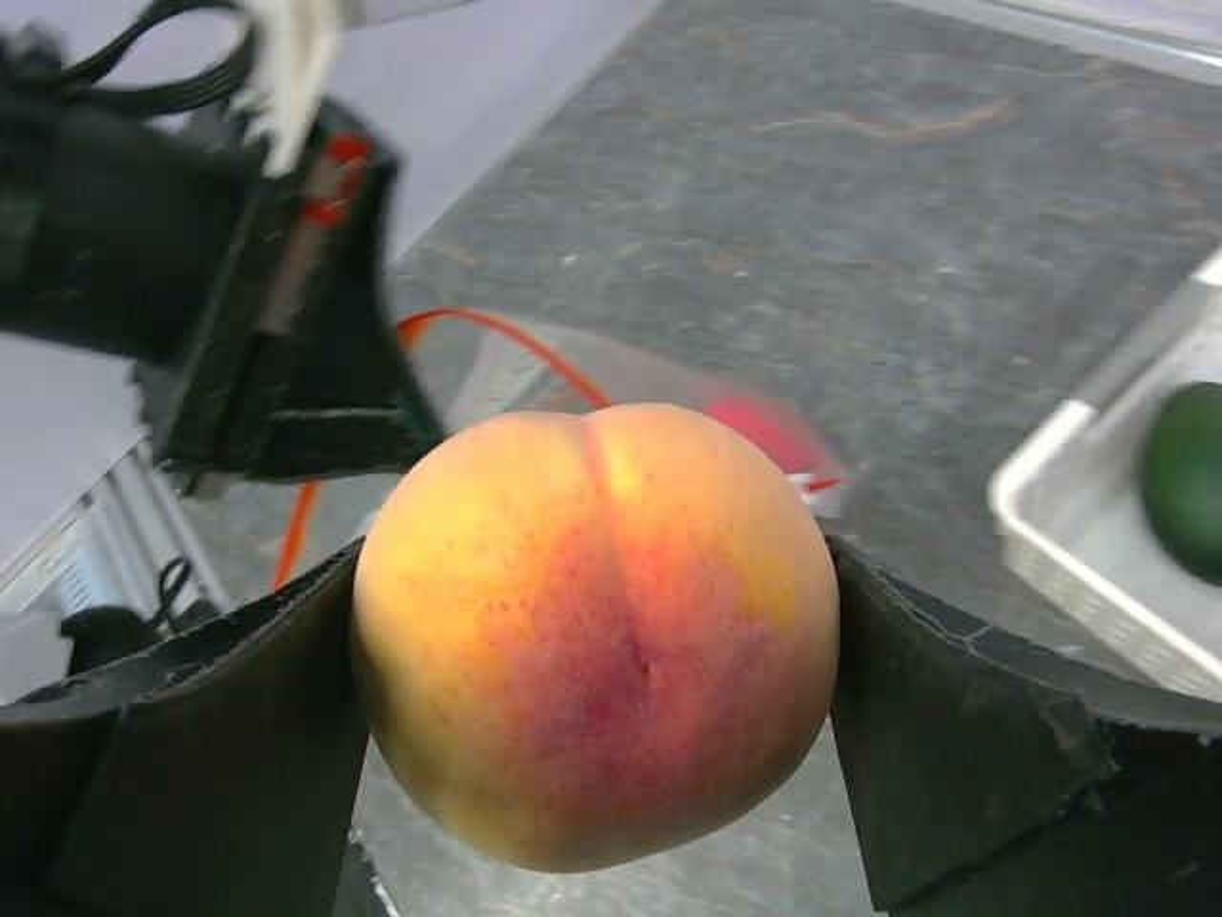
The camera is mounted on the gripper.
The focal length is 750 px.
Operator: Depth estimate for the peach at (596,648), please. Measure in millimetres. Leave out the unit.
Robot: 97
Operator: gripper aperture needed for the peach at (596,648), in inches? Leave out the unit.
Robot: 2.8
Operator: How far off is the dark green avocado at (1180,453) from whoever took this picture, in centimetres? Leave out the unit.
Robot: 33.2
